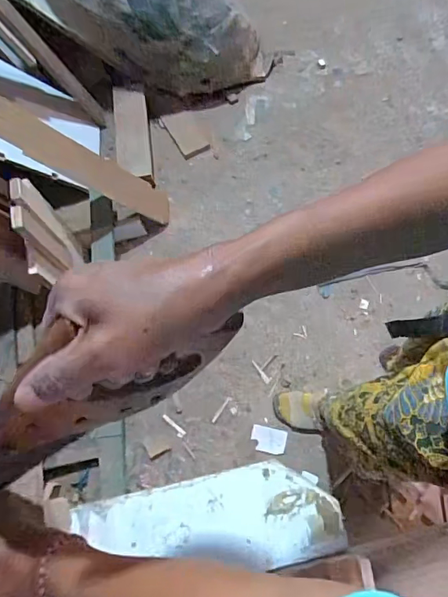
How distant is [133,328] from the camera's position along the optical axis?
22.0 cm

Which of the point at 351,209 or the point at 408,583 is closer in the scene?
the point at 351,209

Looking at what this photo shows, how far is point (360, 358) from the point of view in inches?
47.61

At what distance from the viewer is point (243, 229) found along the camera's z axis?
1375 millimetres

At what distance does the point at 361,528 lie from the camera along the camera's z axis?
1.036m

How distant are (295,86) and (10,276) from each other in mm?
1053

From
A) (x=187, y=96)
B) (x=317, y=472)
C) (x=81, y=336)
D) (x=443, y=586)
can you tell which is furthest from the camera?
(x=187, y=96)

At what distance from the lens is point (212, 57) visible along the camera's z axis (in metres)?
1.378

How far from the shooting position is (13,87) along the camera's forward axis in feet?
4.406

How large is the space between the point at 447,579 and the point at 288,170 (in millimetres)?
1183

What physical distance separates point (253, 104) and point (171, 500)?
1.315 m

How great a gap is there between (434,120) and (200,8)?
2.584 ft

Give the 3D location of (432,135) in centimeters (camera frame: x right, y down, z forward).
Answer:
(67.4, -52.7, 136.6)

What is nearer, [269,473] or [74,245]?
[269,473]

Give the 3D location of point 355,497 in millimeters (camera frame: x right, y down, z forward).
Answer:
(318, 471, 1072)

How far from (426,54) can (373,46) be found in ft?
0.613

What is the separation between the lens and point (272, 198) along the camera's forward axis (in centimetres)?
138.0

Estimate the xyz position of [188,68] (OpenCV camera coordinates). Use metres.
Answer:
(-0.103, -0.721, 1.416)

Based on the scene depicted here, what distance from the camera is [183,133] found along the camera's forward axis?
146.1 centimetres

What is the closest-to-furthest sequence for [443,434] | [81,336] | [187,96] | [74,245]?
[81,336]
[443,434]
[74,245]
[187,96]

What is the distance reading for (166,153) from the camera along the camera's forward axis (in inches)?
56.98

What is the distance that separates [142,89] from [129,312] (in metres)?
1.420
